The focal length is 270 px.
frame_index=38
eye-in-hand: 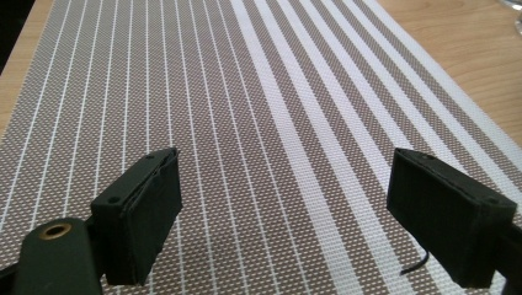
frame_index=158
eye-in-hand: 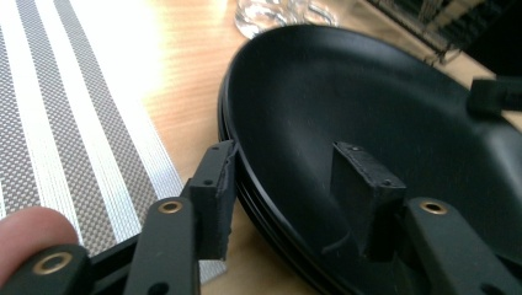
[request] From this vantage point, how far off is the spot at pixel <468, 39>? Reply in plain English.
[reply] Along the camera's viewing axis, the spot at pixel <468, 39> is 32.9 cm out.
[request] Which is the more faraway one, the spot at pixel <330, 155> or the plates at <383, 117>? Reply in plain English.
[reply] Between the plates at <383, 117> and the spot at pixel <330, 155>, the one that lies farther from the camera is the plates at <383, 117>.
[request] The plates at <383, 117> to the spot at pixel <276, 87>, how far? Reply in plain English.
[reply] A straight line from the plates at <383, 117> to the spot at pixel <276, 87> would be 9.6 cm long.
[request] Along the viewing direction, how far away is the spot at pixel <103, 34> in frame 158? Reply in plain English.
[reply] The spot at pixel <103, 34> in frame 158 has a depth from the camera of 19.8 cm.
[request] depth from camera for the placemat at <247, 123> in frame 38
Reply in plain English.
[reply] The placemat at <247, 123> in frame 38 is at a depth of 16.5 cm.
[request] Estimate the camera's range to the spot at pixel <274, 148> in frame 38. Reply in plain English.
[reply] The camera sees the spot at pixel <274, 148> in frame 38 at a depth of 15.5 cm.
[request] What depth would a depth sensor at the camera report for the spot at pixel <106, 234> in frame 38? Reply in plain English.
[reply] The z-distance from the camera to the spot at pixel <106, 234> in frame 38 is 6.2 cm.
